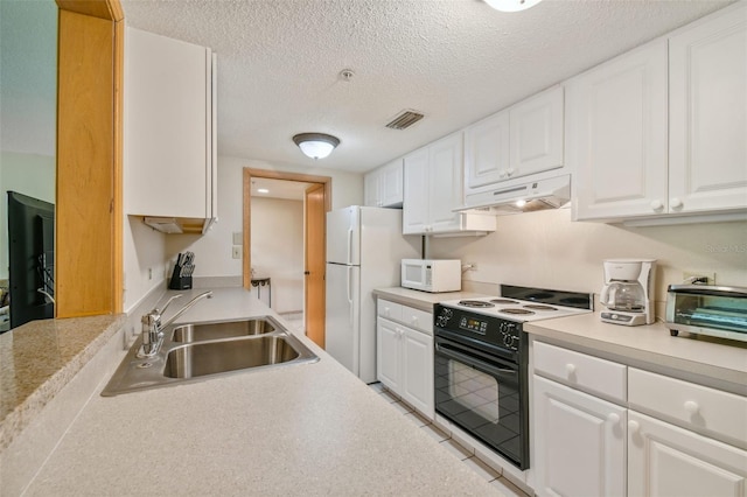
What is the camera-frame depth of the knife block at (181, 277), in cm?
284.4
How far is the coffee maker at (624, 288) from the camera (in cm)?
158.0
